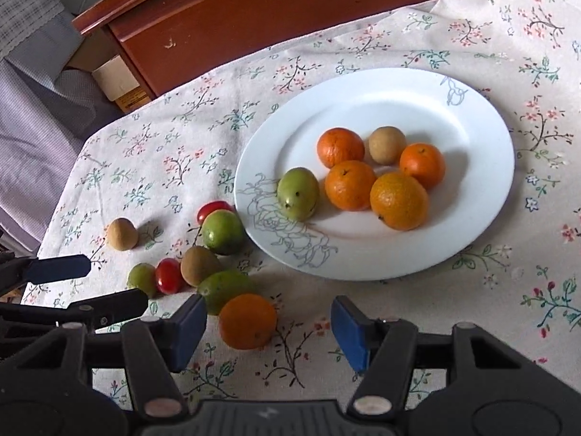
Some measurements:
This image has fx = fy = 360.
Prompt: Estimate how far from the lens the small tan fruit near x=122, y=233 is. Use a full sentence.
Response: The distance from the camera to the small tan fruit near x=122, y=233 is 28.9 cm.

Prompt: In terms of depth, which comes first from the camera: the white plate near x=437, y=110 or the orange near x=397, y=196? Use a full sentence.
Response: Between the white plate near x=437, y=110 and the orange near x=397, y=196, the one closer to the camera is the orange.

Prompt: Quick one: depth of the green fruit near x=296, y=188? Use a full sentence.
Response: From where the picture was taken, the green fruit near x=296, y=188 is about 22.6 cm away.

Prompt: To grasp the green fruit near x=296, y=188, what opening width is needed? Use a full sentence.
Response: The green fruit near x=296, y=188 is approximately 2.8 cm in width.

